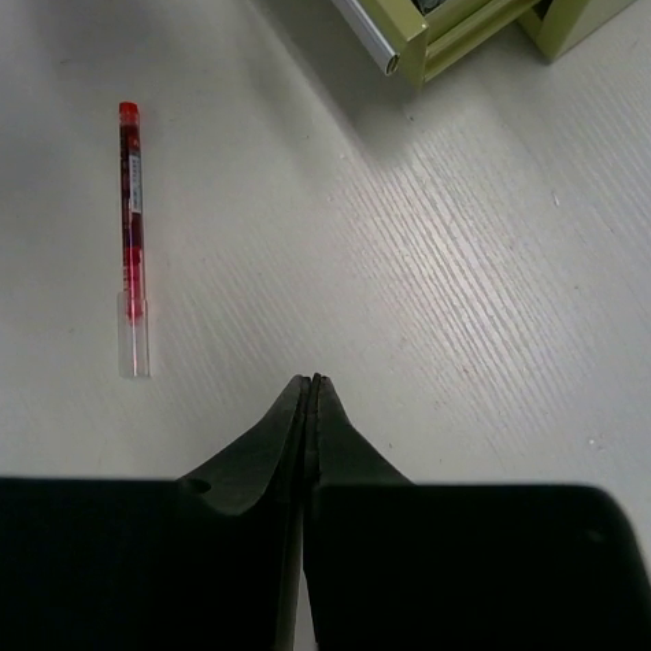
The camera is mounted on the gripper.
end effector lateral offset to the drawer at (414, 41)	right: 35 mm
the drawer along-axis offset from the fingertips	130 mm
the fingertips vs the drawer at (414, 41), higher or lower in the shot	lower
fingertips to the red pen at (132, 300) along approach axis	101 mm
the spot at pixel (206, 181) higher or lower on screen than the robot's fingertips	higher
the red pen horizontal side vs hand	left
